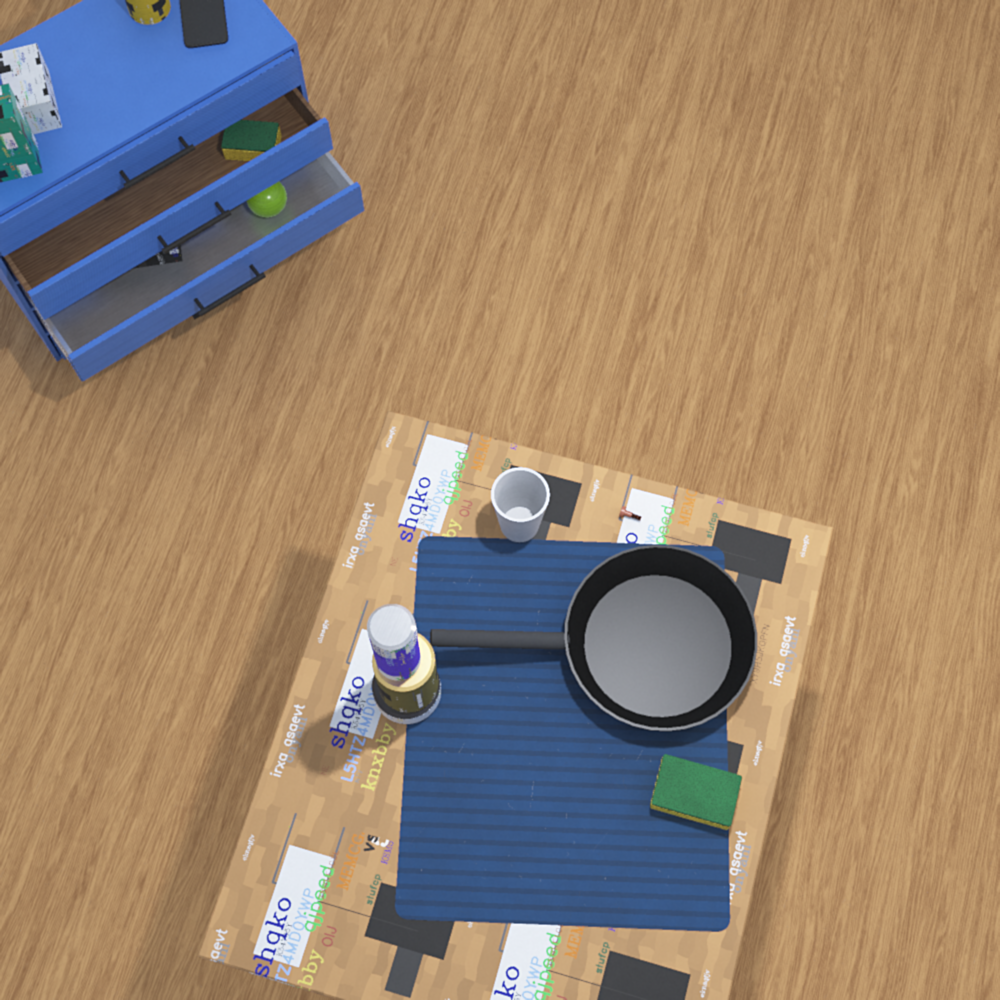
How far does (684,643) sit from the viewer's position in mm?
1920

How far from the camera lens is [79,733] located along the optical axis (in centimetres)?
269.6

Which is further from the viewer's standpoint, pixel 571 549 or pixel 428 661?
pixel 571 549

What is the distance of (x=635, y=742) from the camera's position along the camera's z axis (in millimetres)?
1877

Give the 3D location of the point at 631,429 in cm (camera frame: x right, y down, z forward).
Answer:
(25.3, -13.6, 291.2)

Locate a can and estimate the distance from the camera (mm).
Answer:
[394,641], 1637 mm

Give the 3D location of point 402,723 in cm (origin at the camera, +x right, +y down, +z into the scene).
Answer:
(-12.1, 27.8, 188.1)

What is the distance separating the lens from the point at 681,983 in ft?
5.81

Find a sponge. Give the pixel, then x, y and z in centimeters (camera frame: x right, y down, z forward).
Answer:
(696,792), at (23.7, 35.3, 182.6)

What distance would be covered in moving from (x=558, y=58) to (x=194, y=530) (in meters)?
1.28

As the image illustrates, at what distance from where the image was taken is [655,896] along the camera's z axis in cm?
180.8

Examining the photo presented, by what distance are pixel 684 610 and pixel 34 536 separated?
1428 millimetres

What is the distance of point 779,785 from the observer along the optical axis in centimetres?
265.7

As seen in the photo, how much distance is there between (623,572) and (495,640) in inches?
7.78

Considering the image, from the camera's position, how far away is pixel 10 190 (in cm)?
253.6

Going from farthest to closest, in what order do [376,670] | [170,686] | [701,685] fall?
[170,686]
[701,685]
[376,670]

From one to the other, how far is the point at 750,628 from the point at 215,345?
4.833 feet

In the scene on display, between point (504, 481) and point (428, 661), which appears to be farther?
point (504, 481)

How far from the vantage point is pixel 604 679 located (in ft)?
6.24
